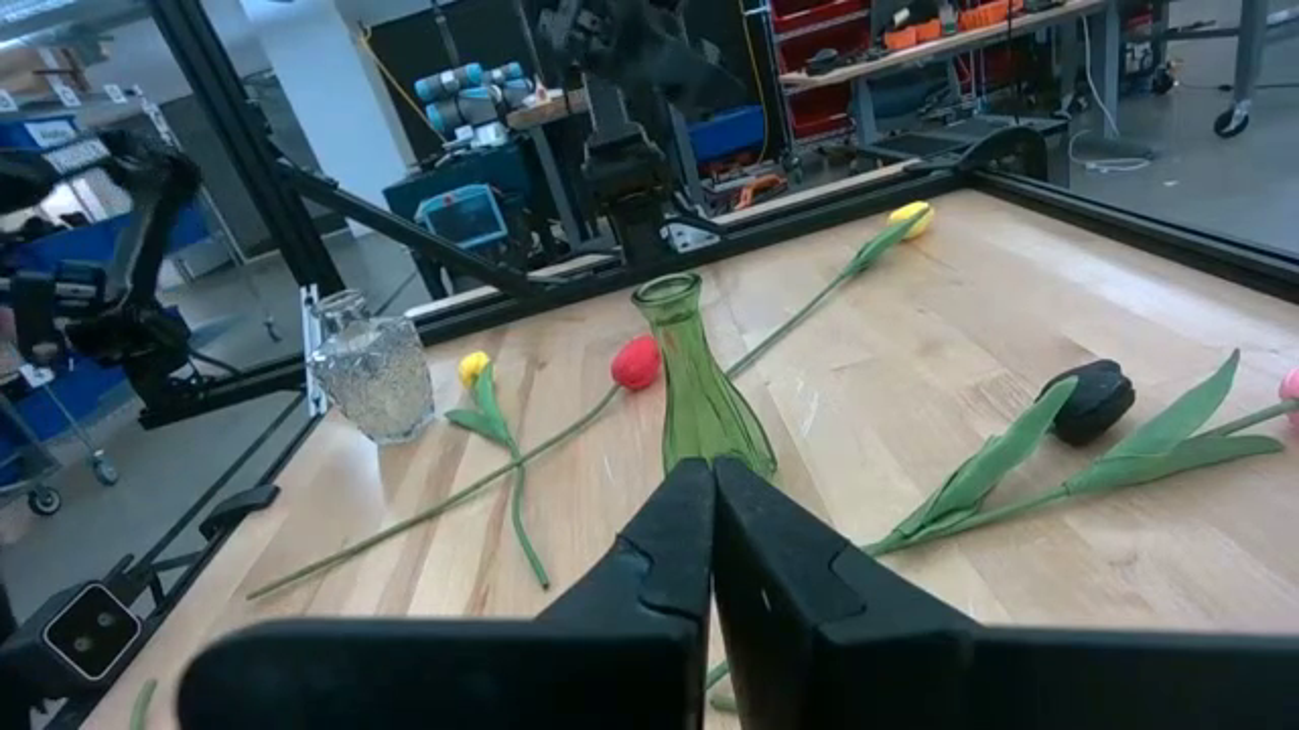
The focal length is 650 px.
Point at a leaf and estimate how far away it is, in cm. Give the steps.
Location: (954, 503)
Edges: (922, 532), (1072, 392)
Apparent span = sqrt((1072 - 922)^2 + (532 - 392)^2) = 205 px
Physical span: about 9.5 cm
Distance from the camera = focal length * physical span / apparent span = 650 * 9.5 / 205 = 30.1 cm
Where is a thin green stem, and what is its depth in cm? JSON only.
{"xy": [571, 432], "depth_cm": 48.6}
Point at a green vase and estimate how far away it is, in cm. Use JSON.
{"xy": [711, 424], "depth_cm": 34.3}
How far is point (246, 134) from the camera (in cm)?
64.7
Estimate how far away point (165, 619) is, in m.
0.418
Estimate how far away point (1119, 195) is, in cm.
265.5
